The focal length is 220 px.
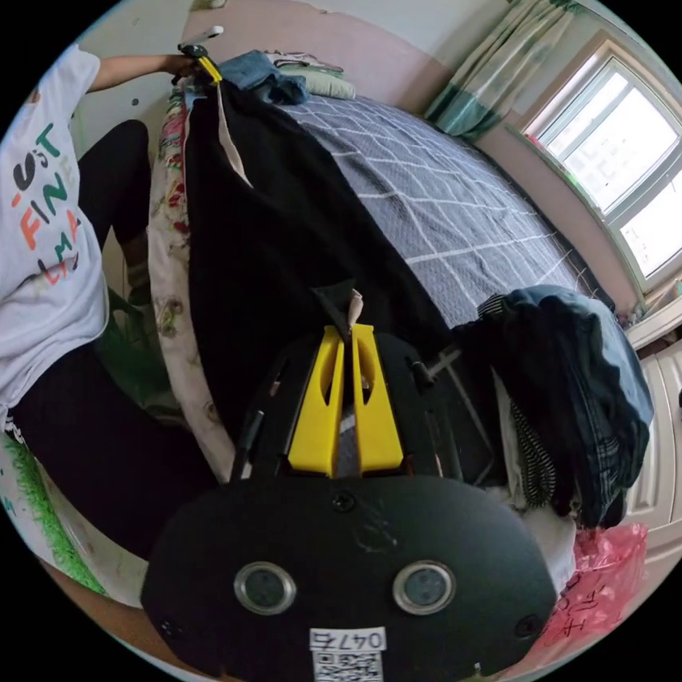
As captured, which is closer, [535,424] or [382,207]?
[535,424]

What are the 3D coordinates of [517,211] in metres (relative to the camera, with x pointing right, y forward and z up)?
(1.005, 0.907, 0.741)

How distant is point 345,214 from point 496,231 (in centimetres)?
66.1

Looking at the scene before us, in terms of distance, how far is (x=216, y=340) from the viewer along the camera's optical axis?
0.253 m

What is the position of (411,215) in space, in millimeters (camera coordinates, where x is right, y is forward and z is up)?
(167, 474, 304)

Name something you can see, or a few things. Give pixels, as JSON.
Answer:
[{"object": "pants", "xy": [277, 260]}]

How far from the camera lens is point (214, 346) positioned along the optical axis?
9.85 inches

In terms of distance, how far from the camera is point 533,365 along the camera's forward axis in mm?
209

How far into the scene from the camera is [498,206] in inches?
31.59

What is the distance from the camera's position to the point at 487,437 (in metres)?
0.313

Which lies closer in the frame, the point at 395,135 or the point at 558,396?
the point at 558,396

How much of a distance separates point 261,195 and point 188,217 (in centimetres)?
13.2

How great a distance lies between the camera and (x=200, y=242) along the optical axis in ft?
0.928

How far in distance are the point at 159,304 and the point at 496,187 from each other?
5.414 feet

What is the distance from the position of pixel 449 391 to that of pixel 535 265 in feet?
2.664

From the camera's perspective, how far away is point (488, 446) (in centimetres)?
30.7

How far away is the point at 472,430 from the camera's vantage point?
0.311 meters

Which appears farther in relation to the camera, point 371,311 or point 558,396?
point 371,311
